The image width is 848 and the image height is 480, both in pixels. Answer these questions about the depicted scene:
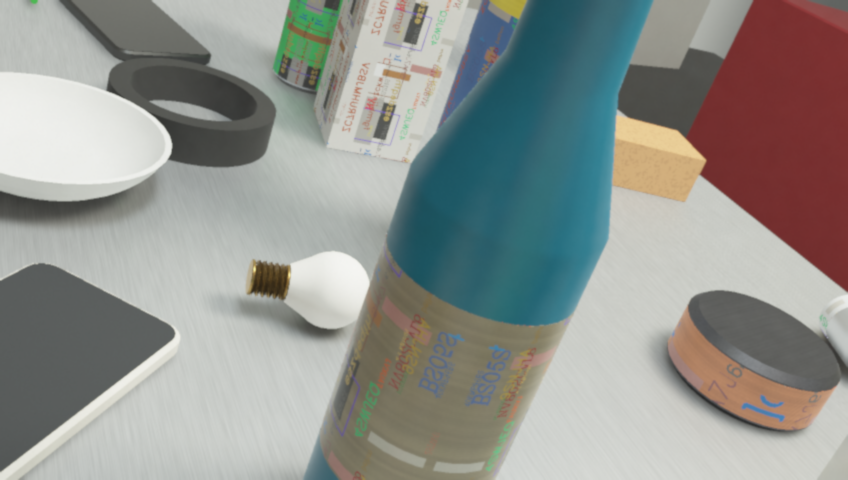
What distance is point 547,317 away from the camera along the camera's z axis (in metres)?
0.249

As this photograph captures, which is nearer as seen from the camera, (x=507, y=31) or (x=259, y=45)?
(x=507, y=31)

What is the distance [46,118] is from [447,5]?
9.63 inches

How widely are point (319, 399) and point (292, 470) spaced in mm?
45

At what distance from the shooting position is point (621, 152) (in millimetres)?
698

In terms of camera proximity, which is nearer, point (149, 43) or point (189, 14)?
point (149, 43)

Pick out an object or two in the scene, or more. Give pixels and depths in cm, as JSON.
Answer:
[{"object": "bulb", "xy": [313, 287], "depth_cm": 40.2}]

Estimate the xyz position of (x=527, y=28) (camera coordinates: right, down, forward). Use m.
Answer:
(0.026, -0.053, 0.231)

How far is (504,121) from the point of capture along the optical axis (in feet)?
0.764

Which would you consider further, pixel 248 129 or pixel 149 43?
pixel 149 43

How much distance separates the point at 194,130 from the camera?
1.672 ft

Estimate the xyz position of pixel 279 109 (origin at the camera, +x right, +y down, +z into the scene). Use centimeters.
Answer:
(-10.0, -9.0, 63.2)

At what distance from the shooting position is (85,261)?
1.339 feet

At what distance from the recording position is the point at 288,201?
519mm

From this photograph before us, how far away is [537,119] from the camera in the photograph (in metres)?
0.230

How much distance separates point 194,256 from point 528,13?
0.845ft

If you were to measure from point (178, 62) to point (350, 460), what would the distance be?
37.9cm

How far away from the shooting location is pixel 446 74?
0.828 m
